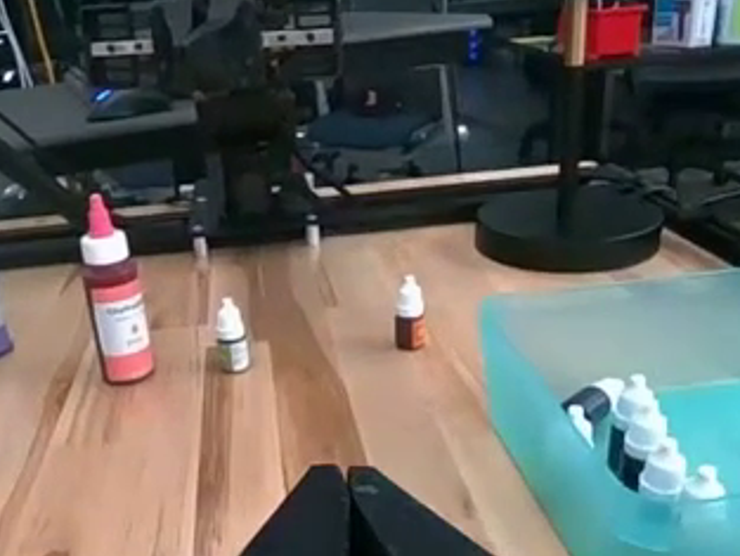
Q1. Can the hand, opened 2 cm, get around the pink-red bottle? (Y/N)
A1. N

Q2. In the real world, how long is the pink-red bottle?
A2. 12.3 cm

Q3. The pink-red bottle is how far from the camera?
A3. 48.0 cm

